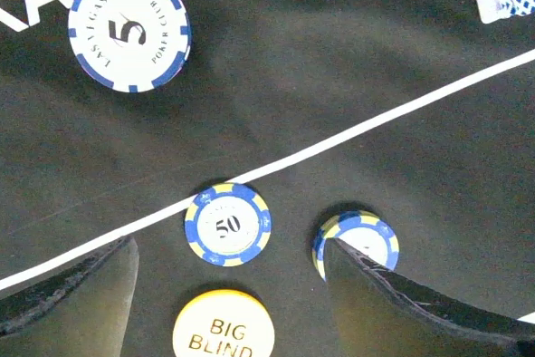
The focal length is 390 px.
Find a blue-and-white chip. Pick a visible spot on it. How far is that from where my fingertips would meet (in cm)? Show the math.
Where the fingertips would meet: at (226, 247), depth ≈ 14.9 cm
Blue-and-white chip: at (127, 23), depth ≈ 13.1 cm
Forward = object depth - fingertip depth = 13.1 - 14.9 = -1.8 cm
Right of the fingertips ≈ -3.3 cm
Down from the fingertips ≈ -7.8 cm
Total distance = sqrt(forward^2 + right^2 + down^2) = sqrt((-1.8)^2 + (-3.3)^2 + (-7.8)^2) = 8.7 cm
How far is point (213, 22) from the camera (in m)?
0.16
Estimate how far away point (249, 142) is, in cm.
17.4
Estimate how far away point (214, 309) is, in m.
0.19
